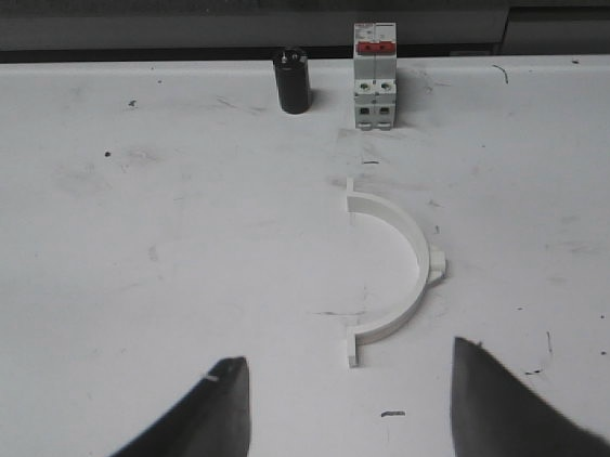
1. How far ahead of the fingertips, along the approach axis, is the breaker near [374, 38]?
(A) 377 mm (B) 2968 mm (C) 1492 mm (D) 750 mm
A
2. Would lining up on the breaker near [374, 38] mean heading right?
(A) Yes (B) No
A
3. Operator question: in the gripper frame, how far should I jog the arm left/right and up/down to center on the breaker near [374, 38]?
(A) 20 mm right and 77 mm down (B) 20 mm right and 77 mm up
B
